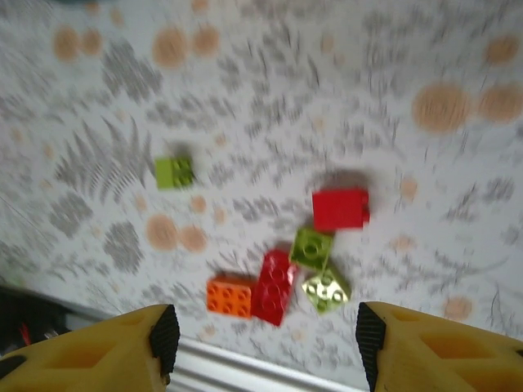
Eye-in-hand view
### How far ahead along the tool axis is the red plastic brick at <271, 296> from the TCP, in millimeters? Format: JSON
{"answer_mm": 155}

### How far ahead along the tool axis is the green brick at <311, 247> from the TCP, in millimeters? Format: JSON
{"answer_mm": 162}

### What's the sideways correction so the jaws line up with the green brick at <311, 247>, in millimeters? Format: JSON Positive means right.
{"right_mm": 42}

